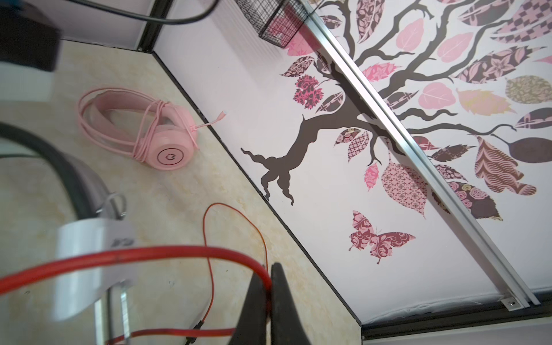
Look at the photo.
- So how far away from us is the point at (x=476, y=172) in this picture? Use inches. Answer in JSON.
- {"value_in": 17.7}
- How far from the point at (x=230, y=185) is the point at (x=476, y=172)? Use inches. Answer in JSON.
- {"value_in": 24.0}
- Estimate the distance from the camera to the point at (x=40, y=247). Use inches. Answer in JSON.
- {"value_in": 10.3}
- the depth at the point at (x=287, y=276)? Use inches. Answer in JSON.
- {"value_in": 21.2}
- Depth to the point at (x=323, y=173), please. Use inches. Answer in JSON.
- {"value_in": 23.7}
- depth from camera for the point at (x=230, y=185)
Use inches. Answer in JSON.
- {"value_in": 22.6}
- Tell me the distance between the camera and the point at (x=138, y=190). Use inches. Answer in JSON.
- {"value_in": 15.2}
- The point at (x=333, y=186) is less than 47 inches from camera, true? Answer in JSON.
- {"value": true}
